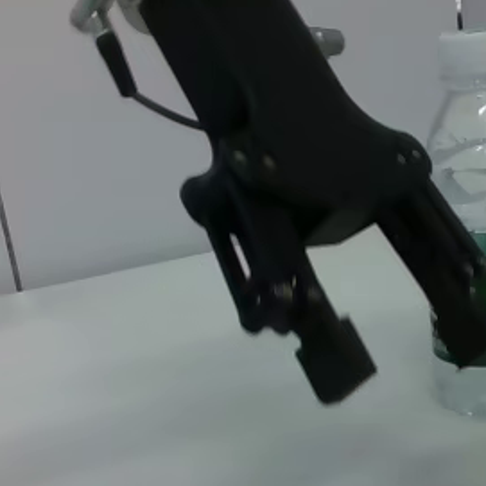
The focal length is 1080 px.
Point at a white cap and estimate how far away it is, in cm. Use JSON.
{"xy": [474, 52], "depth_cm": 46.4}
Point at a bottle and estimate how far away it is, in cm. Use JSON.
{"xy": [481, 147], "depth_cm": 47.5}
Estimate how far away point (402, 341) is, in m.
0.639
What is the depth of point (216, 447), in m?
0.525
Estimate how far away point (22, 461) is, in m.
0.533
